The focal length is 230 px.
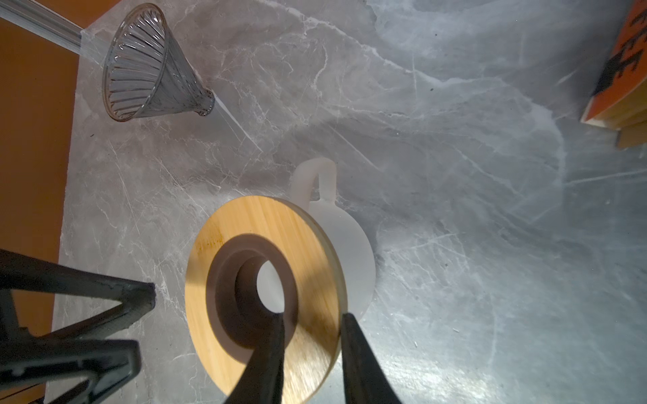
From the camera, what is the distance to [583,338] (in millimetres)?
132

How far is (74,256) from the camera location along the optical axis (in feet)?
1.365

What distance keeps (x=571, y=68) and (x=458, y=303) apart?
161mm

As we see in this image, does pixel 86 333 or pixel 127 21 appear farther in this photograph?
pixel 127 21

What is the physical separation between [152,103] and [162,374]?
0.301 metres

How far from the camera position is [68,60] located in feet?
1.670

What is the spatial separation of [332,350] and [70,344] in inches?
3.86

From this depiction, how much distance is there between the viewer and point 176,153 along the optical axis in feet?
1.026

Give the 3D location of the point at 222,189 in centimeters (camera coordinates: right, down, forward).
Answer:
(-11.1, -0.7, 26.8)

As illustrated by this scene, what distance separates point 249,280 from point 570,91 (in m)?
0.230

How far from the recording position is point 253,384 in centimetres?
6.1

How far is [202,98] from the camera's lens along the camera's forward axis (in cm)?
27.4

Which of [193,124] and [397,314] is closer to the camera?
[397,314]

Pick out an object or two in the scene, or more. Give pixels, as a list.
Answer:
- orange wall (31, 140)

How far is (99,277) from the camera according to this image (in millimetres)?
121

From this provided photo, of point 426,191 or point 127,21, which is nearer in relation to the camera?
point 426,191

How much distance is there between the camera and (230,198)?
0.858 ft

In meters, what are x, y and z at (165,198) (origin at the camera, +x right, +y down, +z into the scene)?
(-0.208, 0.005, 0.314)
